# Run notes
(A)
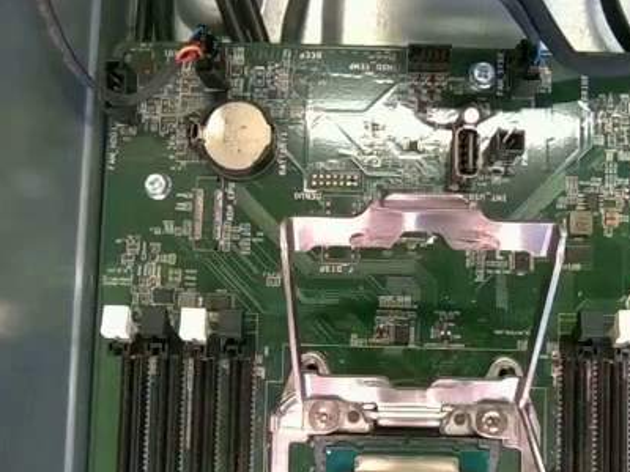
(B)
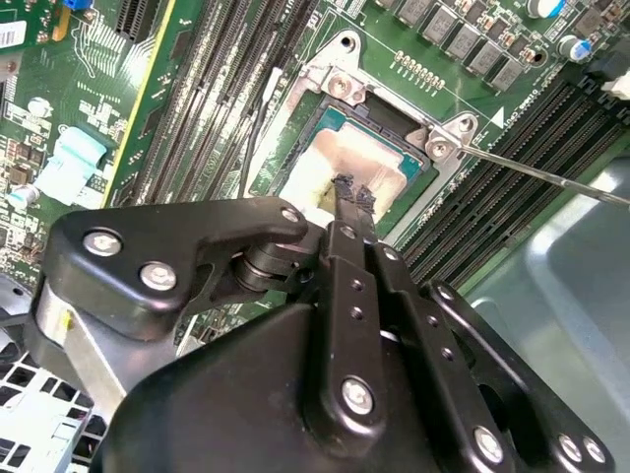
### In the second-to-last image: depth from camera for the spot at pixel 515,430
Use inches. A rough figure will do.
7

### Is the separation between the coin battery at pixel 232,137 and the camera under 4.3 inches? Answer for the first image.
No.

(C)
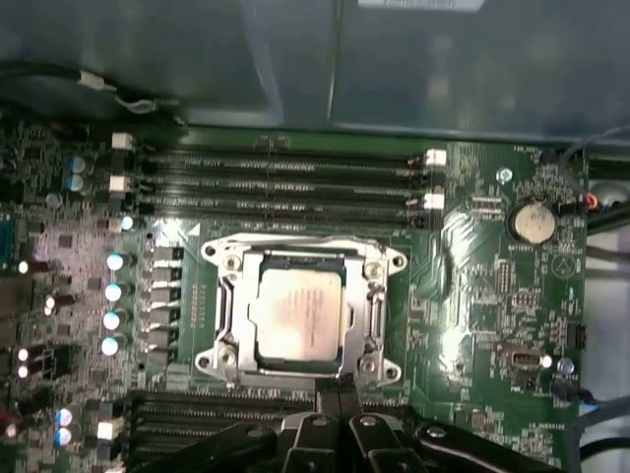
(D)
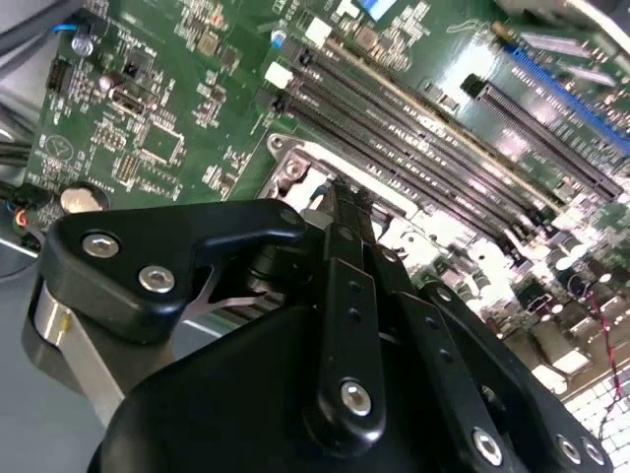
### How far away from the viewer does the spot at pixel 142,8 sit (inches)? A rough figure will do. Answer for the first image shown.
8

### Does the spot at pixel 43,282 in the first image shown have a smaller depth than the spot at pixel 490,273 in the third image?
Yes.

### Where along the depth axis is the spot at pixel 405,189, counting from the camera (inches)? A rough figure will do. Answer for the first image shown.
7

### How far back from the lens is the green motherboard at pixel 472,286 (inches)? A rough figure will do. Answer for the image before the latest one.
8

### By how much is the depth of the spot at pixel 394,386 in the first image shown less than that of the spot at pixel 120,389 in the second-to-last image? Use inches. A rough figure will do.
1

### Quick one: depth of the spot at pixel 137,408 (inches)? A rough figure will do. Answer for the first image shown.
7

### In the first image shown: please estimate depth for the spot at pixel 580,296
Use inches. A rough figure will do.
7

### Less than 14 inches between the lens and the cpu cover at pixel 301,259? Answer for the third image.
Yes.

